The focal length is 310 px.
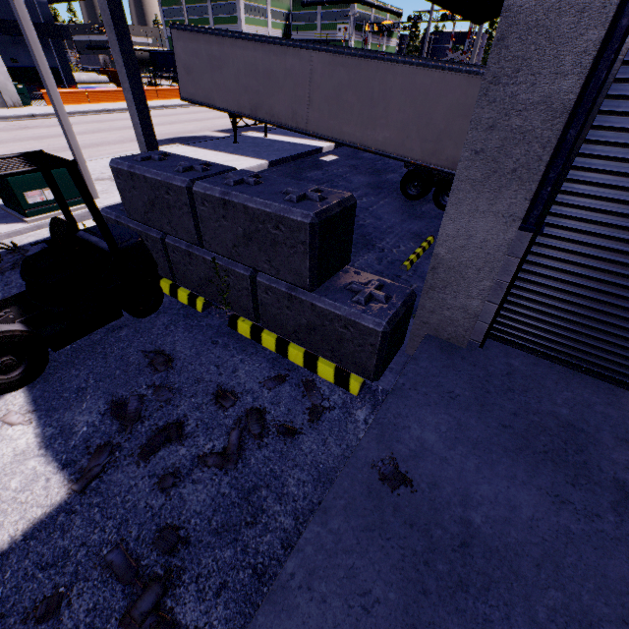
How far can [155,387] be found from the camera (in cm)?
379

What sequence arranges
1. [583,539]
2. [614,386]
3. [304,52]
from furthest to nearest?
[304,52] → [614,386] → [583,539]

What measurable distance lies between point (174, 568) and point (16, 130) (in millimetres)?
25277

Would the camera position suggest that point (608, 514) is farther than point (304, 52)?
No

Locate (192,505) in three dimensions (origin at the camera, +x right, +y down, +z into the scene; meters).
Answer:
(-1.09, 1.70, 2.79)

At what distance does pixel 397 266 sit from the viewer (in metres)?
7.97

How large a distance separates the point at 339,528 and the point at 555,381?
9.54ft

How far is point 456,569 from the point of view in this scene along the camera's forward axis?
217 cm

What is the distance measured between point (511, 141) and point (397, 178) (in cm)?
1214

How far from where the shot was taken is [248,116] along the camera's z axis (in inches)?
542

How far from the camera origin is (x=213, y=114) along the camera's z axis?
25.8 meters

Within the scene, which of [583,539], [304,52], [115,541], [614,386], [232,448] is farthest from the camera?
[304,52]

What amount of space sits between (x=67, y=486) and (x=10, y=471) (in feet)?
2.08

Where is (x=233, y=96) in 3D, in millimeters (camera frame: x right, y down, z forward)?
(-3539, -9501, 13727)

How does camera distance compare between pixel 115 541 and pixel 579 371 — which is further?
pixel 579 371

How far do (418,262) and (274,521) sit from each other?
23.0ft

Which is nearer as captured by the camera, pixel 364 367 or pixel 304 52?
pixel 364 367

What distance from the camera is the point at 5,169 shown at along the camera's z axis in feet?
10.5

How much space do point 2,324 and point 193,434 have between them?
2487mm

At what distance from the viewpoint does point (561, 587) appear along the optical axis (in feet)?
6.93

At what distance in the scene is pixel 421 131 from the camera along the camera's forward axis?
33.9 feet

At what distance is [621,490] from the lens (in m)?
2.62

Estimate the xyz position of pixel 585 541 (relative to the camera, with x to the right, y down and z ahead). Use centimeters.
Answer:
(200, 168, 233)
